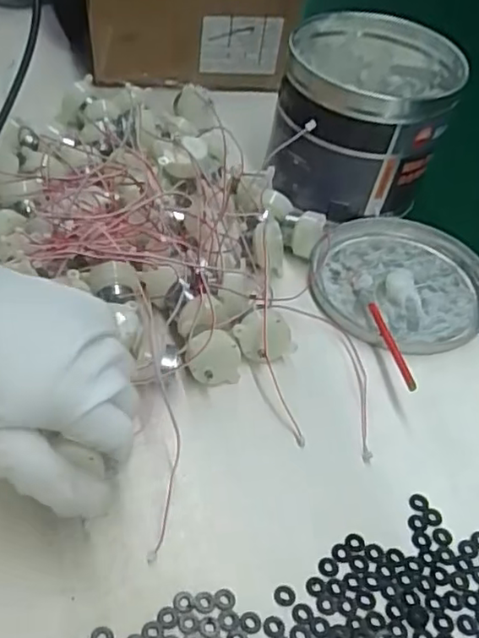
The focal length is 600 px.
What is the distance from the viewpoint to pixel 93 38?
0.578m

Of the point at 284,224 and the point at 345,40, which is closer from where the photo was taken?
the point at 284,224

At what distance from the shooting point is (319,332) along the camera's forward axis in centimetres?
41.0

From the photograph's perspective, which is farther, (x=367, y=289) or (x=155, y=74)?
(x=155, y=74)

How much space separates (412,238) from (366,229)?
0.126ft

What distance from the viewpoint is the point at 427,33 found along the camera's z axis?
1.678 ft

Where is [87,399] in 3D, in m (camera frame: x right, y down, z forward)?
(-0.069, 0.038, 0.259)

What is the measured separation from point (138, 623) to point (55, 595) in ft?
0.141

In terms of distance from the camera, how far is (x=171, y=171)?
17.84 inches

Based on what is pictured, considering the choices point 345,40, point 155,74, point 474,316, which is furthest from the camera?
point 155,74

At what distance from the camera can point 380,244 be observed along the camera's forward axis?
0.492 m

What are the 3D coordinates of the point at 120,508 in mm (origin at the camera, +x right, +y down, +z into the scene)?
(-64, 102, 299)

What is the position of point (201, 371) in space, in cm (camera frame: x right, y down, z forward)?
(-2.5, 3.5, 36.4)

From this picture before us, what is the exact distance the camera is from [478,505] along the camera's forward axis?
335mm

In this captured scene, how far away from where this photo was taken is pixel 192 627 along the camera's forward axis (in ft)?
0.858

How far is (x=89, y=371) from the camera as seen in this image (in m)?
0.264

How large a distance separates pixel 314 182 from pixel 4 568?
1.180 feet

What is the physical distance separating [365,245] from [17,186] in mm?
259

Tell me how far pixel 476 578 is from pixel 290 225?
269 mm

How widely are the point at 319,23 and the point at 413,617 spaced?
43.4cm

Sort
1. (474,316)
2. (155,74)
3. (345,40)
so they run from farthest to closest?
1. (155,74)
2. (345,40)
3. (474,316)

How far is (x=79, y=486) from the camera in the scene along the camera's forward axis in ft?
0.811
